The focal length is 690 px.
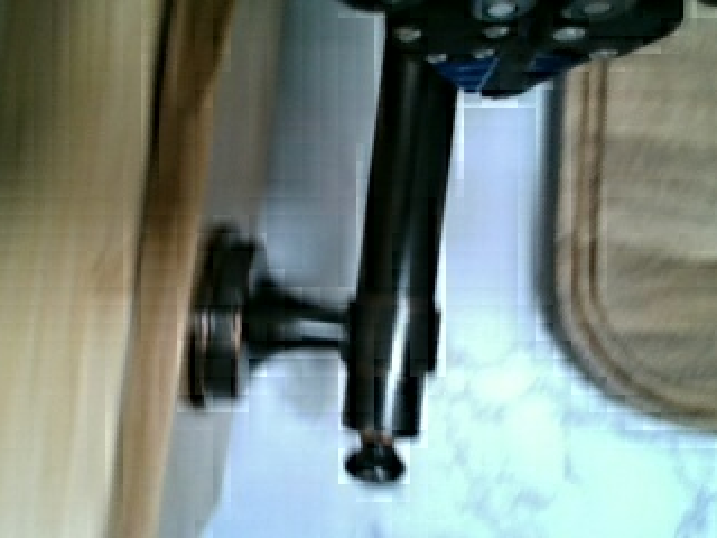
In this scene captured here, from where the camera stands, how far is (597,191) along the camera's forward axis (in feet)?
0.836

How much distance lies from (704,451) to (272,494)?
162 millimetres

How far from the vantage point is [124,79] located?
135 mm

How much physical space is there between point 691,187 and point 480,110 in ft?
0.266

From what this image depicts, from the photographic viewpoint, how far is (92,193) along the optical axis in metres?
0.134

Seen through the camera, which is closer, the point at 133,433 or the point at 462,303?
the point at 133,433

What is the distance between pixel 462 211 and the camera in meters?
0.265

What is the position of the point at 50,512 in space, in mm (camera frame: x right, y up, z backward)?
(-59, -46, -131)

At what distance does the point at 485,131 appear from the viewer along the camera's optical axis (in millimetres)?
267

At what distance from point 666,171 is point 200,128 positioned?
0.185m

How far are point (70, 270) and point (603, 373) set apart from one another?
0.188 meters

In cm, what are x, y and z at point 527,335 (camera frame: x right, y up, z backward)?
(6.4, -2.5, -26.3)

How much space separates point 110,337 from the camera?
0.132m

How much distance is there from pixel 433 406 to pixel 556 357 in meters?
0.050

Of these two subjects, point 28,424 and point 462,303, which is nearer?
point 28,424

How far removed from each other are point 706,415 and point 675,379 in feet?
0.054

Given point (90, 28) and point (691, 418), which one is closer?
point (90, 28)

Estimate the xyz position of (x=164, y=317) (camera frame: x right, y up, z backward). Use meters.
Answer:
(-0.040, -0.010, -0.141)

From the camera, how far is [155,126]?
0.138 metres

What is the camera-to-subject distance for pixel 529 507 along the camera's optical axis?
26.1cm

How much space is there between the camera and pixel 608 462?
26.2 cm
